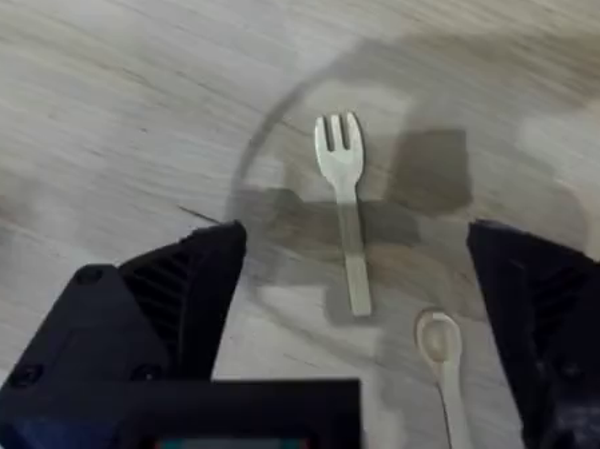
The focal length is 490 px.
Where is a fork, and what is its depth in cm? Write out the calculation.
Location: (340, 157)
Edge pixels: (335, 115), (360, 315)
Size in the image = √((360 - 335)² + (315 - 115)²) = 202 px
Physical size ≈ 11.3 cm
Distance = focal length · physical size / size in the image = 490 · 11.3 / 202 = 27.4 cm
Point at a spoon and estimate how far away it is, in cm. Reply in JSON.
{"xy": [437, 330], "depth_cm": 27.8}
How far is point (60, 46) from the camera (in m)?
0.264
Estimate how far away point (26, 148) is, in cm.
27.3
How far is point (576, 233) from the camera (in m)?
0.267
